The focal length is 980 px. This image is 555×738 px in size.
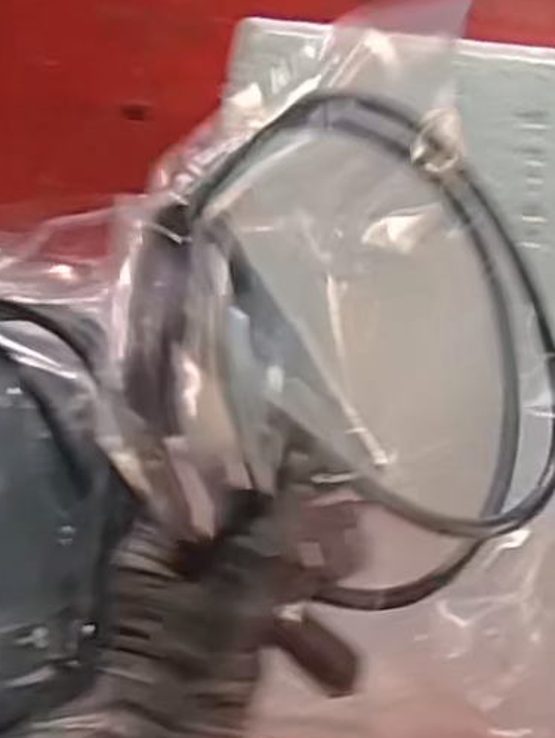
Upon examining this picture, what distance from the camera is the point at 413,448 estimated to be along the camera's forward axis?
0.454 metres

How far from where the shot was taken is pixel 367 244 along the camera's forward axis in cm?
43.7

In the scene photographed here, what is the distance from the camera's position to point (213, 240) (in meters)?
0.364

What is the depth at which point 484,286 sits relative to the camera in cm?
48.6

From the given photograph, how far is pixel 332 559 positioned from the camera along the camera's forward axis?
41.8cm

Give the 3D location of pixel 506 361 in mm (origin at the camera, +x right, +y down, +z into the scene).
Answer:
(116, -4, 492)

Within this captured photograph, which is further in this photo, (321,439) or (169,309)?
(321,439)

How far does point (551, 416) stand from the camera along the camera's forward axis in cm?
49.1

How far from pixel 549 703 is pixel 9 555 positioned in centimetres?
29.4

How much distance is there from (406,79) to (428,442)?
168 millimetres

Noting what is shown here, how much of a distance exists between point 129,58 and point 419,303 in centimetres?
33.9

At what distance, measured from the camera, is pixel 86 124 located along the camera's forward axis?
0.675 metres

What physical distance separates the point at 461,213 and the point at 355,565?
0.577ft

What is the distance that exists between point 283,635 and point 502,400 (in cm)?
16.5

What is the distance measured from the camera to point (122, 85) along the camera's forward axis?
67.8 centimetres

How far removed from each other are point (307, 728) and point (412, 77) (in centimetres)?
33.1

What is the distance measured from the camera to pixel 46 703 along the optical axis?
1.663ft

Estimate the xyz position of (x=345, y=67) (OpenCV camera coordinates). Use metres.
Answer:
(0.029, -0.129, 0.405)

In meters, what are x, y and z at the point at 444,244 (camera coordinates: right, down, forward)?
(0.082, -0.061, 0.471)
